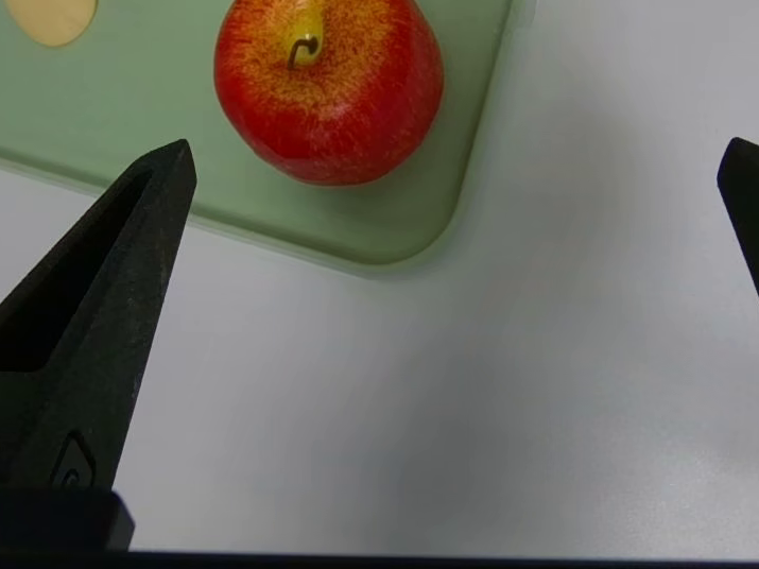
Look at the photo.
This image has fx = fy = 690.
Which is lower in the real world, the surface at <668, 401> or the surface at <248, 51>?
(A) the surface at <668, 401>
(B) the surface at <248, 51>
(A)
